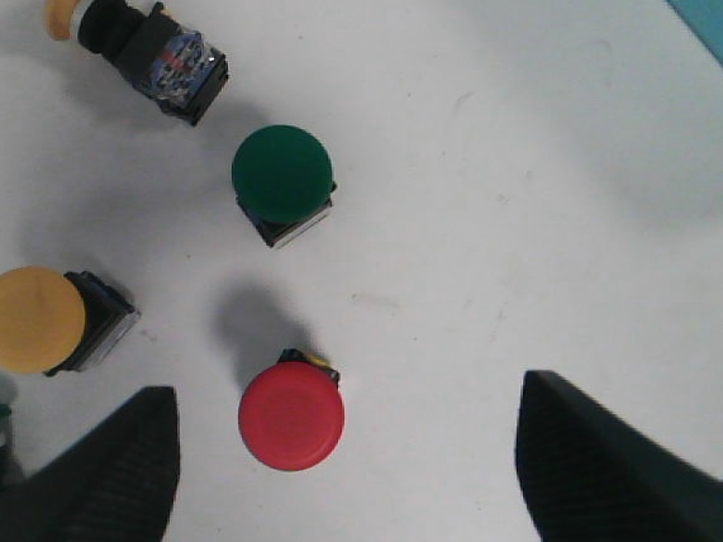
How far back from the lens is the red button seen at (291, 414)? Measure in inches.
9.1

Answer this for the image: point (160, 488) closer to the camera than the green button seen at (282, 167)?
Yes.

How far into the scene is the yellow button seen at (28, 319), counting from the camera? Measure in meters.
0.227

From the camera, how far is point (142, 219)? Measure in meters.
0.308

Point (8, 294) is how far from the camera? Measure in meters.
0.227

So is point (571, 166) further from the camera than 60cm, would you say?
No.

